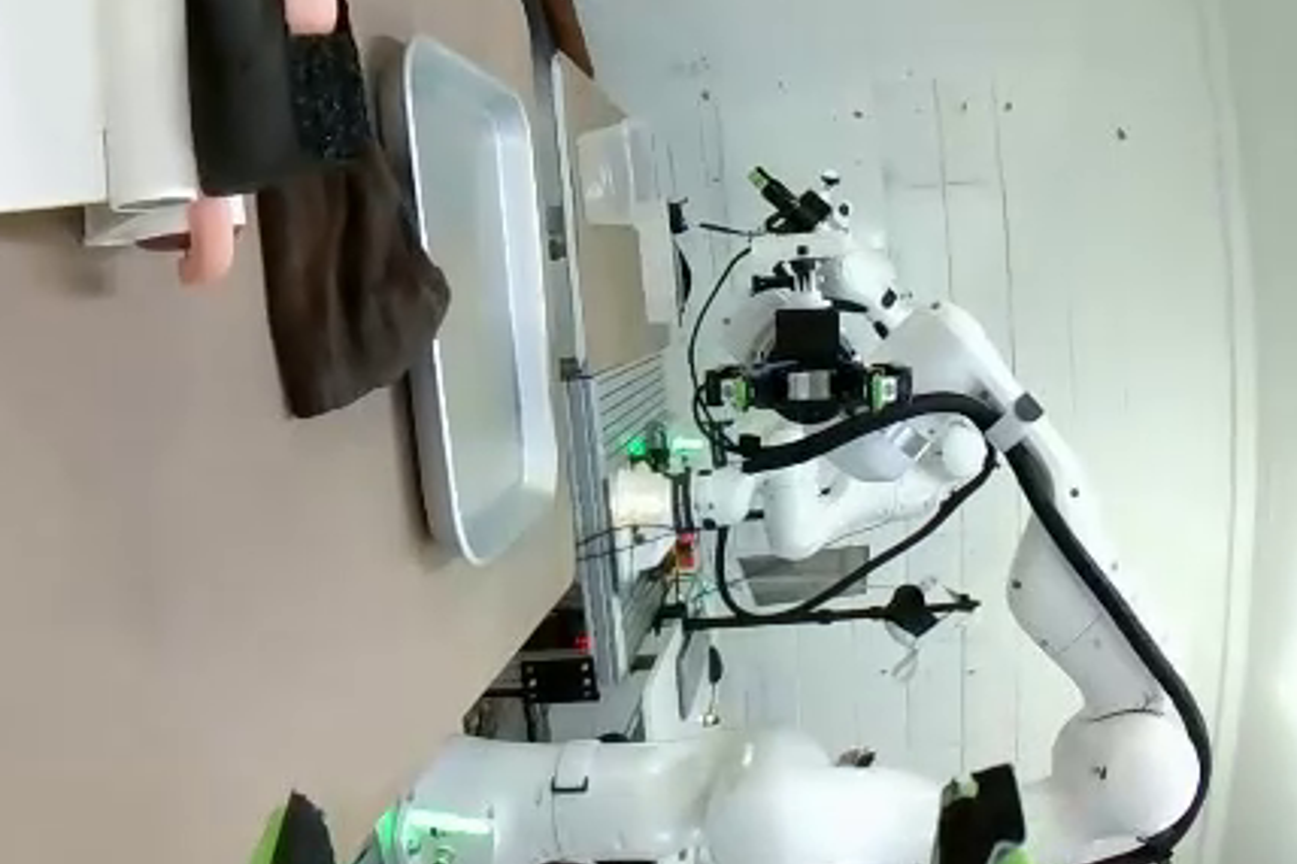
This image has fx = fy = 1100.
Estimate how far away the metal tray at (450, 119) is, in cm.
80.7
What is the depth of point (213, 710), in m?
0.461
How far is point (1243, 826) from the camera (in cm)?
321.9
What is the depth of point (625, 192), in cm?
225.7
